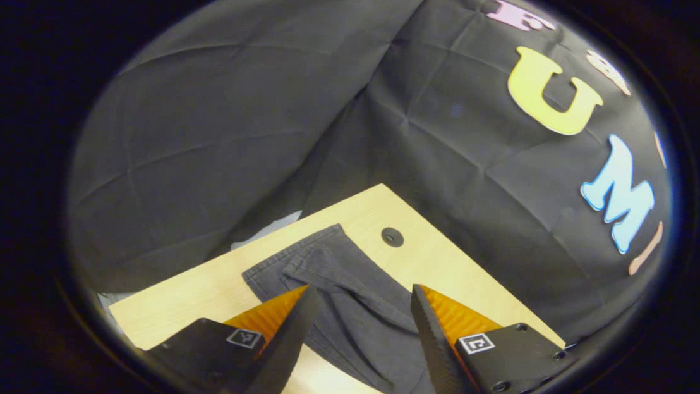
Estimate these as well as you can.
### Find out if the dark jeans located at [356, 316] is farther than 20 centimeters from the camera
yes

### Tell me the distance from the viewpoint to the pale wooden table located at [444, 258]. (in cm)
47.9 centimeters

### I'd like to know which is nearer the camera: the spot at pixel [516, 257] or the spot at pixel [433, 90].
the spot at pixel [516, 257]

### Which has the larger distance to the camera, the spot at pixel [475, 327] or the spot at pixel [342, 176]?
the spot at pixel [342, 176]

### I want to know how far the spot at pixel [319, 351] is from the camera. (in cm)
22.2 centimeters

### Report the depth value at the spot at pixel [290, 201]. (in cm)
140.0 centimeters

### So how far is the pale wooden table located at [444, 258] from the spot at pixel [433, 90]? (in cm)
70.6 centimeters

